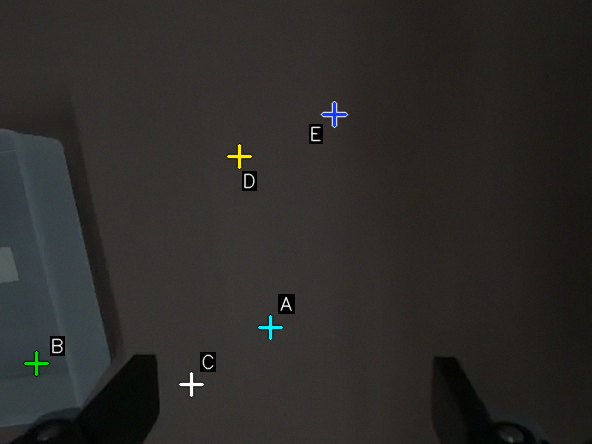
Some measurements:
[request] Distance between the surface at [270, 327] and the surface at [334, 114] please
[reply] ~28.2 cm
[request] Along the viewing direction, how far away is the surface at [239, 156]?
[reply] ~57.5 cm
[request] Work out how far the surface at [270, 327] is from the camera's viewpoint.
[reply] ~60.9 cm
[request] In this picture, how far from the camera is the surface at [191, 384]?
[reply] ~62.8 cm
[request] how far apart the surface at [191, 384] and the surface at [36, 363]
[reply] ~20.1 cm
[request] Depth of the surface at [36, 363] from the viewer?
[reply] ~62.4 cm
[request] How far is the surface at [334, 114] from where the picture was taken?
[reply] ~56.1 cm
